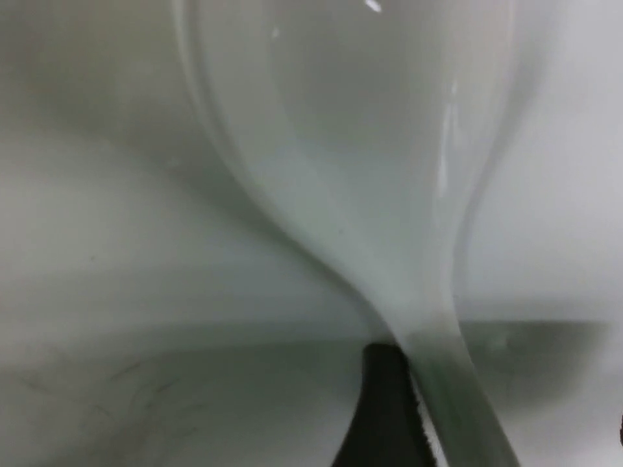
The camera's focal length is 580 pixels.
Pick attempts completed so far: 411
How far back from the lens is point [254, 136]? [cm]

about 9.0 cm

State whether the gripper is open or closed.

It can't be told from this view, as the gripper's jaws aren't clearly visible.

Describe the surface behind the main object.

It is a smooth, pale grey-white surface with darker greenish-grey areas.

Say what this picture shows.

A blurry close-up shows a whitish, spoon-like object with a wide rounded end narrowing to a handle, with a dark object beside it.

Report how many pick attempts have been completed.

411 pick attempts

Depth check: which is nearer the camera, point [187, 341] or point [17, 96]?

point [17, 96]

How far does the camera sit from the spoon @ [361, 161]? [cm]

about 9.7 cm

